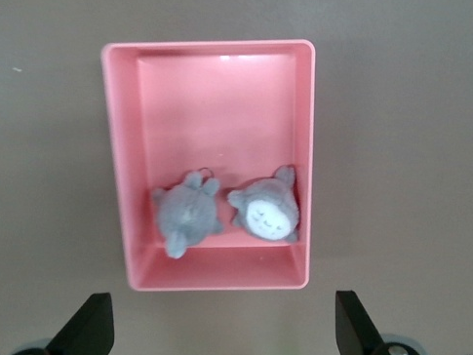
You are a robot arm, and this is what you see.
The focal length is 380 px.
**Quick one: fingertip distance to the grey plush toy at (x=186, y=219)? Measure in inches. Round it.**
14 in

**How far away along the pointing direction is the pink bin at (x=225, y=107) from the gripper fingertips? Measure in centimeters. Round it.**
39 cm

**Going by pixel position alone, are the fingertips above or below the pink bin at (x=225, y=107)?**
Below

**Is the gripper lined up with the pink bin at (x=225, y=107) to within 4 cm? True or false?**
False

